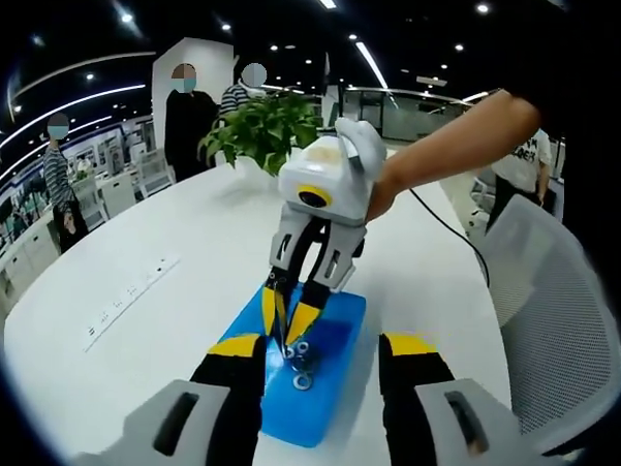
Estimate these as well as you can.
At what distance from the camera does the surface at (399, 71) appear?
(1) 388.3 cm
(2) 829.7 cm
1
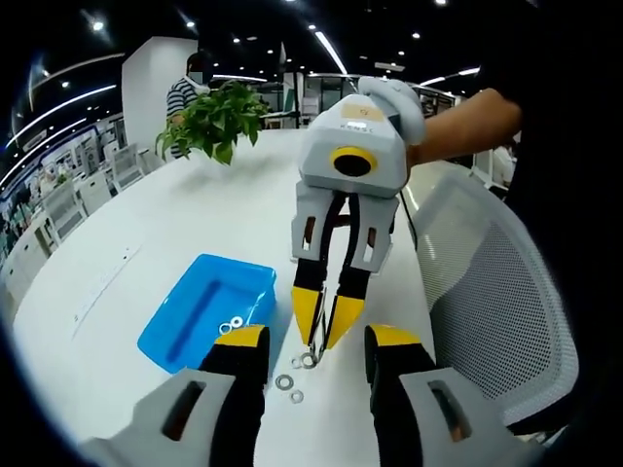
At what distance from the camera does the surface at (400, 156) appear?
(1) 10.8 cm
(2) 3.5 cm
(3) 6.1 cm
1
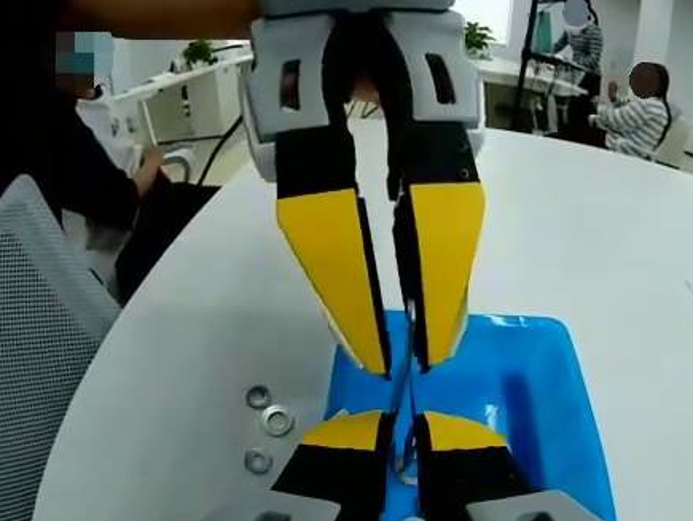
At what distance from the camera does the surface at (669, 405) appear?
(1) 13.9 cm
(2) 41.0 cm
(3) 70.3 cm
(4) 23.9 cm
1
